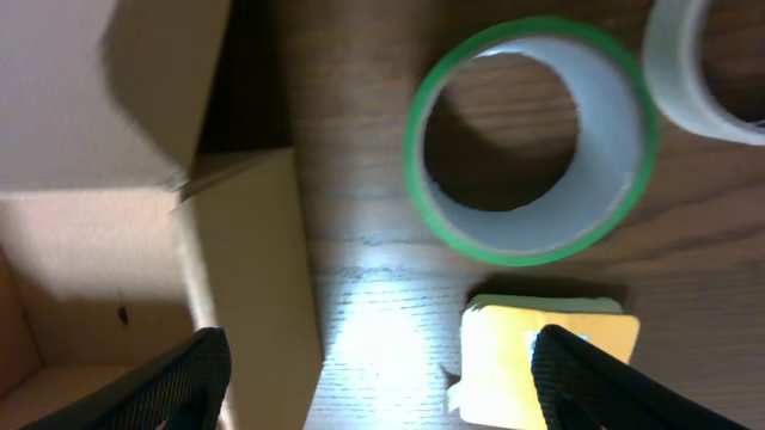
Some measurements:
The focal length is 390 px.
<question>If a pan meant to centre the white tape roll near 686,102 went the right way but far too far, which edge of the view would the white tape roll near 686,102 drift toward, right or left?
Options: left | right</question>
<answer>left</answer>
<question>If a conveyor moved the white tape roll near 686,102 sideways until it reached the gripper, would it carry the white tape roll near 686,102 right or left in the camera image?
Options: left | right</question>
<answer>left</answer>
